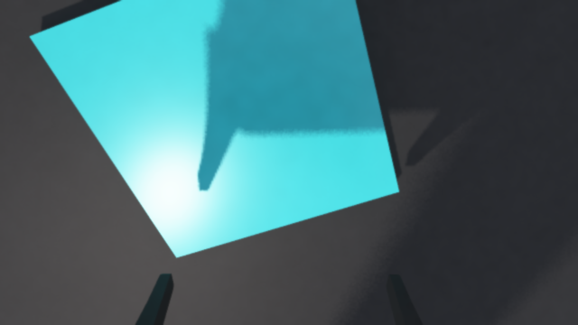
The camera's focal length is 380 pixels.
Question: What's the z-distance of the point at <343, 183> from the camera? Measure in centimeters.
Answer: 13.3cm or so.

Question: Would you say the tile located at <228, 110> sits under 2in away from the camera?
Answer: no

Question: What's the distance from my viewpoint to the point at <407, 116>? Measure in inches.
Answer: The camera is 5.0in from the point at <407, 116>.

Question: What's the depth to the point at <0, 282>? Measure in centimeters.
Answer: That's 15.6cm.

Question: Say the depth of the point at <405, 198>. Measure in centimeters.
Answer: Roughly 14.5cm from the viewpoint.

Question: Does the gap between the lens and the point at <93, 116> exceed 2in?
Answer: yes

